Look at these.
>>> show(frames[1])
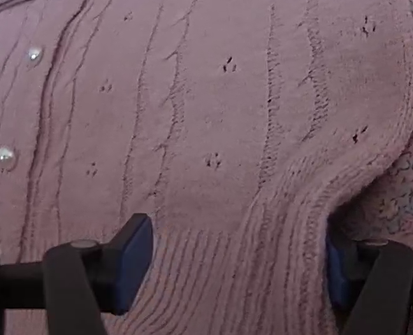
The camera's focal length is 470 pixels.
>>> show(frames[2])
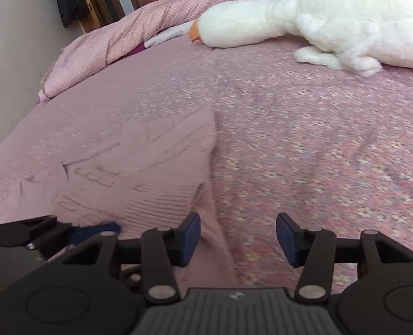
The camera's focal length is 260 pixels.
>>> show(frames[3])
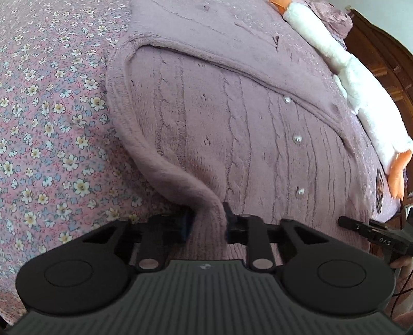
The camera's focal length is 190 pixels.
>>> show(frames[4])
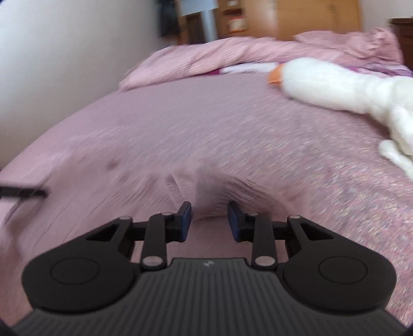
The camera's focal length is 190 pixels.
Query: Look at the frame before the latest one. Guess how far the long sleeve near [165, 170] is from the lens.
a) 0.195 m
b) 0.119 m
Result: b
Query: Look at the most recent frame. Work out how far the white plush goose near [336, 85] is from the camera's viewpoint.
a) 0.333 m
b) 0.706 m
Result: a
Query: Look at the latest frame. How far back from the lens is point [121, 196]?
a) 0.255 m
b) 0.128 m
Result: a
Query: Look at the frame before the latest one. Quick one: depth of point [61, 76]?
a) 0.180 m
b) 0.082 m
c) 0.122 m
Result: c
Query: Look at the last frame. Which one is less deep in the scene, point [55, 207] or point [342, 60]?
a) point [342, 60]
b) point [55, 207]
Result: b
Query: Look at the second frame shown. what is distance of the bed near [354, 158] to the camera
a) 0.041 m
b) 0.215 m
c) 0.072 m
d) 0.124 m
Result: b
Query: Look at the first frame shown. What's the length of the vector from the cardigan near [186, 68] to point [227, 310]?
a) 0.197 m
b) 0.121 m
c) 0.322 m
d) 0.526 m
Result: b
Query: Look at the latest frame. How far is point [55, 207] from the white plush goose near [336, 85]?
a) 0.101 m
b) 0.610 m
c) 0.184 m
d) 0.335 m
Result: b
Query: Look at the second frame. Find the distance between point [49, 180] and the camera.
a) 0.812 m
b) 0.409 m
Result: b
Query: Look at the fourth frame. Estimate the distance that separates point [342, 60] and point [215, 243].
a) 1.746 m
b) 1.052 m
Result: b
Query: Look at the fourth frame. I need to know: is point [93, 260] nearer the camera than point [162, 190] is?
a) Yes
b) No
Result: a
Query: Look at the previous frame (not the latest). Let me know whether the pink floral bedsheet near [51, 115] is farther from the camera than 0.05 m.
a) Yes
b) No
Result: a
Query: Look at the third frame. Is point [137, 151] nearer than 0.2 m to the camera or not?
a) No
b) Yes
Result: b
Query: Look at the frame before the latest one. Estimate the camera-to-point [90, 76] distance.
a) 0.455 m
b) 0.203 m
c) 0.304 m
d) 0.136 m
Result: d
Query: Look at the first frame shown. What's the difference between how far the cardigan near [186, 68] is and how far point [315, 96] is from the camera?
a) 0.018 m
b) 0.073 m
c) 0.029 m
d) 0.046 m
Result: d
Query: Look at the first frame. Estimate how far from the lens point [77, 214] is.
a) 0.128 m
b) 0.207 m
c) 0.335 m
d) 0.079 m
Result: b
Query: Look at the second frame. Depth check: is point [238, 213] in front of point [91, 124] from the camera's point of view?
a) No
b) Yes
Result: b
